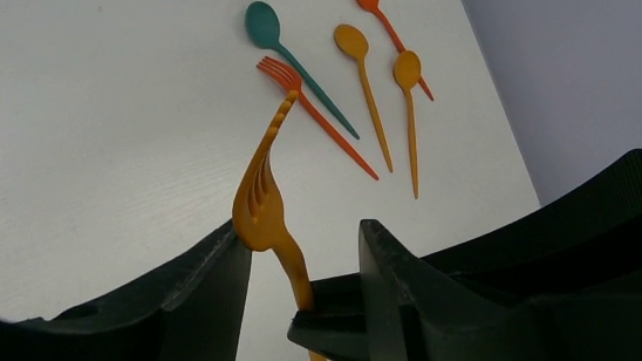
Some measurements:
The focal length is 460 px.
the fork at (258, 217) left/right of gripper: left
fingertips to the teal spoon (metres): 0.344
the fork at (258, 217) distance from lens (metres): 0.132
